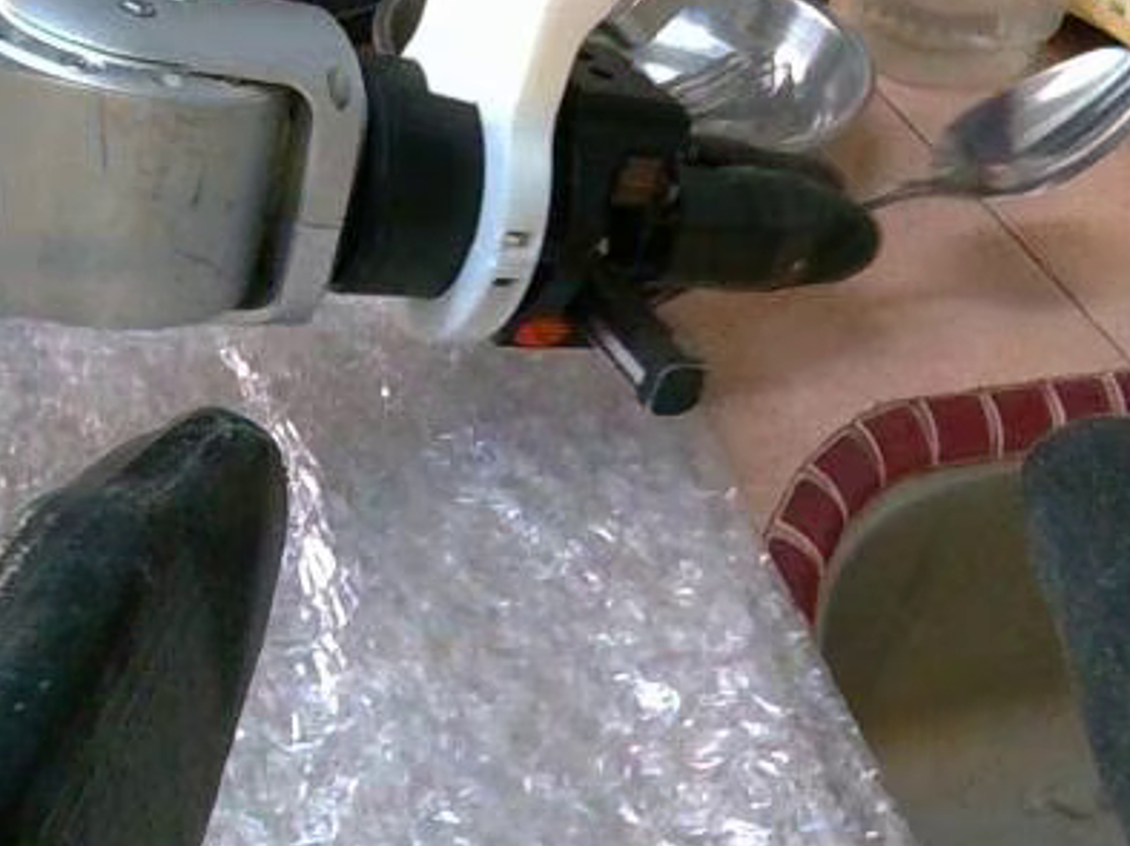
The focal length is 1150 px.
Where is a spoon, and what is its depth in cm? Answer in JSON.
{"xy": [1062, 119], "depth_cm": 32.0}
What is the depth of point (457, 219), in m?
0.215
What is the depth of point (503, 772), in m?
0.194
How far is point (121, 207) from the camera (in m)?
0.185
